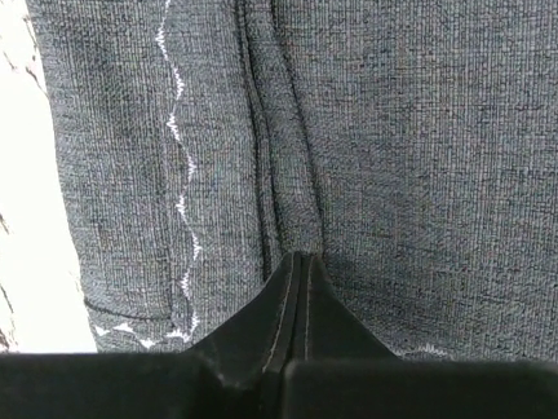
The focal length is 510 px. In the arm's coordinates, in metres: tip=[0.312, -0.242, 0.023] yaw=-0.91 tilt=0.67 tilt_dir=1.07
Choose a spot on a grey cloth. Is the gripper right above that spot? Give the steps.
Grey cloth: at (461, 93)
Where the gripper would land: (304, 267)
Offset right in the picture ≈ 0.042 m
Offset up in the picture ≈ 0.051 m
Picture right, in the arm's axes = (cos(yaw), sin(yaw)) = (cos(-0.91), sin(-0.91)) = (0.614, -0.790)
Picture up, in the arm's axes = (-sin(yaw), cos(yaw)) = (0.790, 0.614)
Move = offset right * picture right + offset up * picture up = 0.042 * (0.614, -0.790) + 0.051 * (0.790, 0.614) = (0.066, -0.002) m
New position = tip + move = (0.312, -0.242) + (0.066, -0.002) = (0.378, -0.244) m
Distance to move = sqrt(0.066^2 + (-0.002)^2) = 0.066 m
Lined up (within 0.02 m)? 0.066 >= 0.02, so no
